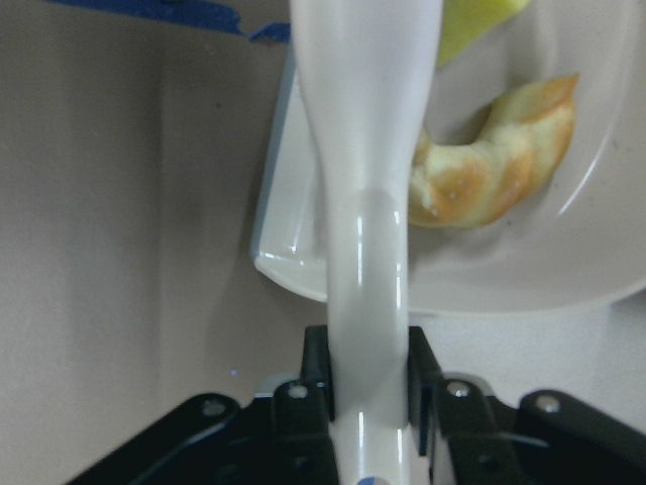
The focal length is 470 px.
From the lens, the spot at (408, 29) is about 12.9 cm away.
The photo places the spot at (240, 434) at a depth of 10.1 cm.
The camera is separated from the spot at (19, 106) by 16.3 cm.
